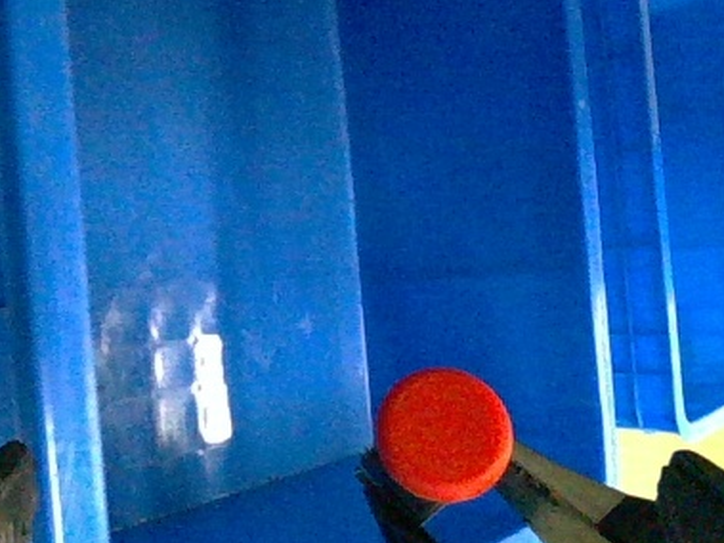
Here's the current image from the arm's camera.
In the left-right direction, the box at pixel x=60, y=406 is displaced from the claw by 6.2cm to the left.
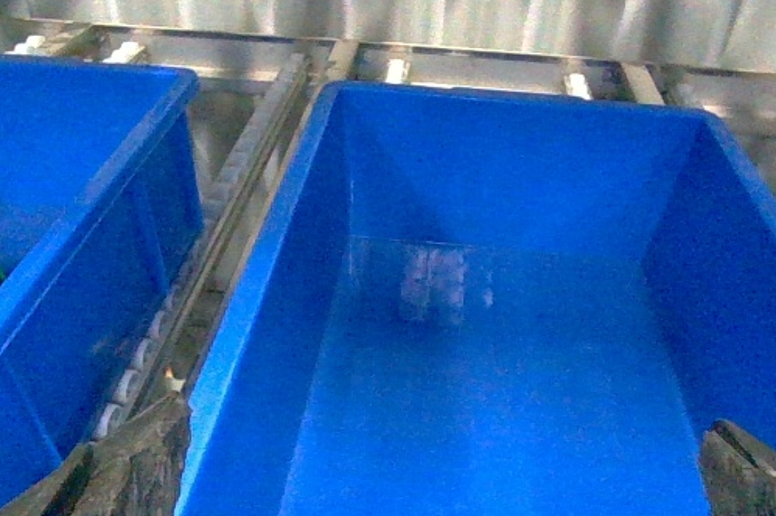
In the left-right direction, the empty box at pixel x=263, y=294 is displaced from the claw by 8.3cm to the left.
